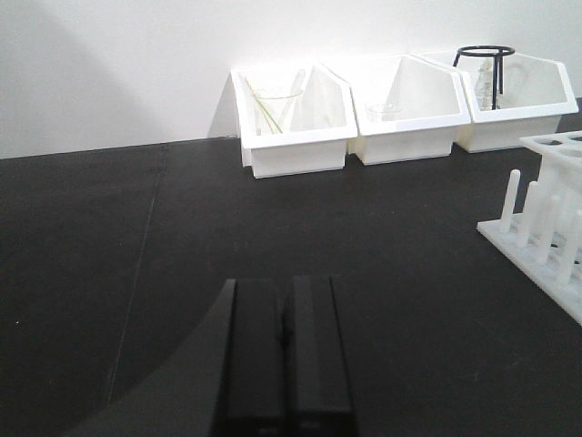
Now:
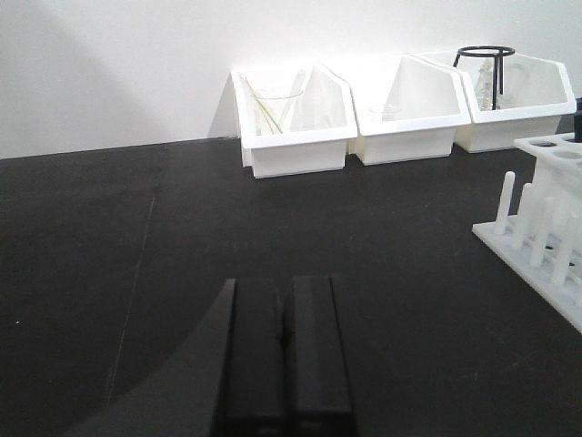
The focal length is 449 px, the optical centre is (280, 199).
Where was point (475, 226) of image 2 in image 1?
[479, 224]
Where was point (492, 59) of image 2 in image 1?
[492, 59]
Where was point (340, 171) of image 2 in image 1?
[340, 171]
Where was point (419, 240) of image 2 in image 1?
[421, 240]
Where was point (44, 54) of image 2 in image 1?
[42, 53]
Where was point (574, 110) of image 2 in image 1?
[574, 110]
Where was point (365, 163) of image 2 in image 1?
[365, 163]
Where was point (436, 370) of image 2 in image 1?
[439, 369]
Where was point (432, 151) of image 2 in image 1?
[432, 151]
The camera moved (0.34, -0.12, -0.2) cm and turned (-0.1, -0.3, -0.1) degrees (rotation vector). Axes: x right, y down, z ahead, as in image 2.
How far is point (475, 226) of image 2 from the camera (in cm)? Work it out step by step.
Match in image 1: (479, 224)
Lens distortion: small
With the camera's turn undone = (479, 224) rotated by (0.1, 0.3, 0.1) degrees = (482, 224)
Parallax in x = 482 − 475 = 7 px, too small to triangulate
Depth by eye ≈ 47.5 cm
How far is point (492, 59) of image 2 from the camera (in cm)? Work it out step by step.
Match in image 1: (492, 59)
Lens distortion: small
With the camera's turn undone = (492, 59) rotated by (0.1, 0.3, 0.1) degrees = (495, 58)
Parallax in x = 495 − 492 = 3 px, too small to triangulate
Depth by eye ≈ 69.7 cm
